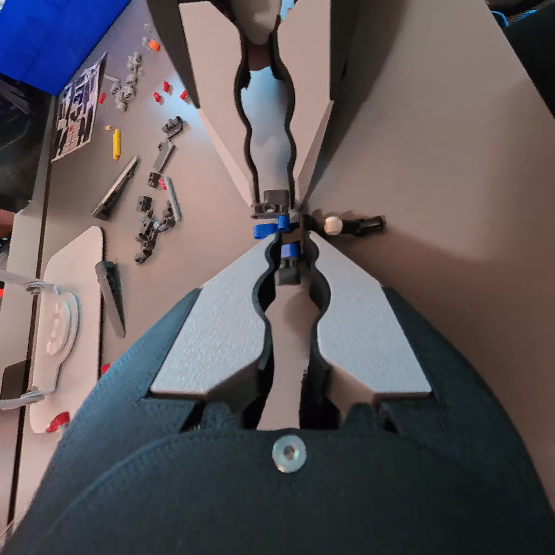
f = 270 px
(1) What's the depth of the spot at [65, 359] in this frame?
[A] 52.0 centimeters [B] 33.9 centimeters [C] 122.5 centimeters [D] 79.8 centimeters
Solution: B
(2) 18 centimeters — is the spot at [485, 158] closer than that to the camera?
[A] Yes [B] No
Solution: A
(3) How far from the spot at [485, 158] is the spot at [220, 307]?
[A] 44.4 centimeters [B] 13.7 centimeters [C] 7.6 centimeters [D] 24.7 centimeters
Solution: B
